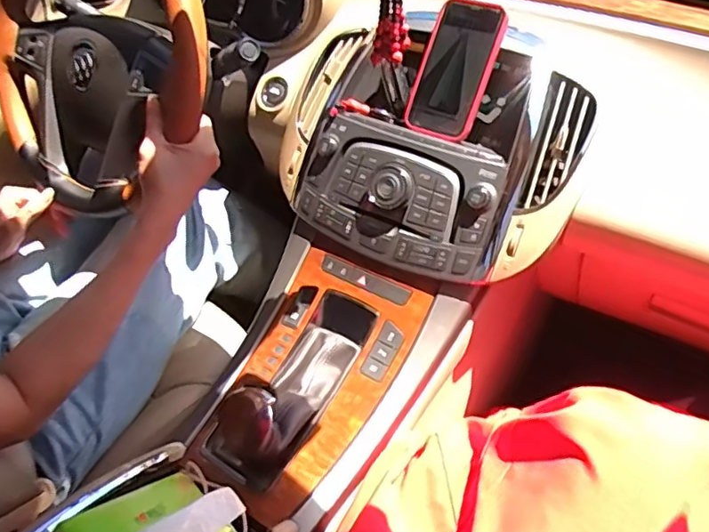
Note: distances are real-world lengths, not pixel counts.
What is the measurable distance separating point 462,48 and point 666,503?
1.607 ft

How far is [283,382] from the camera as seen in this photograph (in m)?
0.70

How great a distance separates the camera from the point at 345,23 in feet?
2.60

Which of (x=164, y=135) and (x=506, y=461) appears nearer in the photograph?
(x=506, y=461)

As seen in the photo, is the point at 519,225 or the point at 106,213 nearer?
the point at 519,225

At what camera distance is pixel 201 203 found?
2.874ft

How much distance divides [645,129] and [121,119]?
1.918 feet

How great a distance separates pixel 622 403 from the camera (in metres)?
0.50

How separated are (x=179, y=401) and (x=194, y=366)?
73 millimetres

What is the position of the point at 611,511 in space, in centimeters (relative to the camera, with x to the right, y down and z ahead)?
(18.9, 18.1, 44.9)

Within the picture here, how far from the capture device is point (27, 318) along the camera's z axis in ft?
2.54

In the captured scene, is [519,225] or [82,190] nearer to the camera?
[519,225]

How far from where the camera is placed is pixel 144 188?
2.084ft

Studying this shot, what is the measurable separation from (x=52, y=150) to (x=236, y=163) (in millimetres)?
256

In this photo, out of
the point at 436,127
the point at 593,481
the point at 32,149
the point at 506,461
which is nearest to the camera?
the point at 593,481

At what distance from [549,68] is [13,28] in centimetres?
68.4

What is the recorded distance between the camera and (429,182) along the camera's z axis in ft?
2.19

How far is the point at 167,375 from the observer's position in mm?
814

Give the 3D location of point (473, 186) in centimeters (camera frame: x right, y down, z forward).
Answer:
(13.0, -8.7, 65.0)

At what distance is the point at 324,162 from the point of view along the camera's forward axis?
735 mm

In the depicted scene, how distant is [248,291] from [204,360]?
165 mm

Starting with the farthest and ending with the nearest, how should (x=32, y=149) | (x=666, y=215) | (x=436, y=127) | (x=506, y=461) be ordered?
(x=32, y=149) > (x=436, y=127) > (x=666, y=215) > (x=506, y=461)

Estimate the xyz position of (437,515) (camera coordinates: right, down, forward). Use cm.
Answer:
(7.9, 23.9, 58.1)
